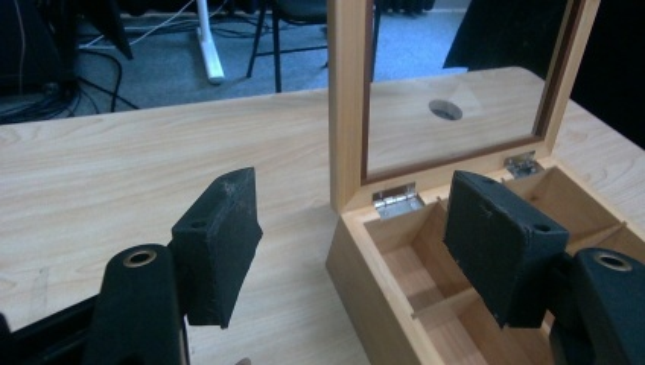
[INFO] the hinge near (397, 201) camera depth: 0.25 m
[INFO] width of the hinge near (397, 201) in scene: 0.02 m
